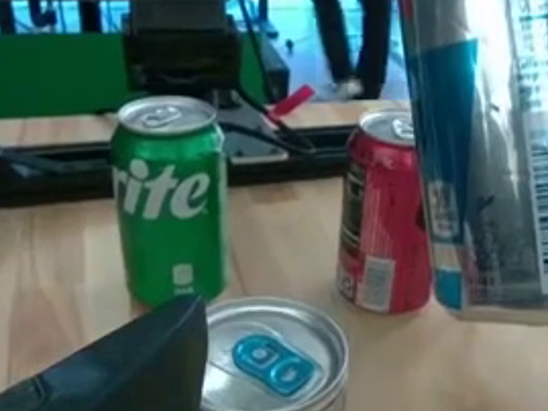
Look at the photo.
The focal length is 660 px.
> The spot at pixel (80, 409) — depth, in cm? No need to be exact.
Roughly 7 centimeters.
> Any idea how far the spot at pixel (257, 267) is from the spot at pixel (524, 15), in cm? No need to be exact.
Straight line: 35 centimeters.
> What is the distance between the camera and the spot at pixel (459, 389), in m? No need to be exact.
It's 0.37 meters away.
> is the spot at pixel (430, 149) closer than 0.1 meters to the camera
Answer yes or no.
no
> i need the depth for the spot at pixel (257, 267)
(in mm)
Looks like 475 millimeters.
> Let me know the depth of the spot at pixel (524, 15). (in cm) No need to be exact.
Roughly 14 centimeters from the viewpoint.
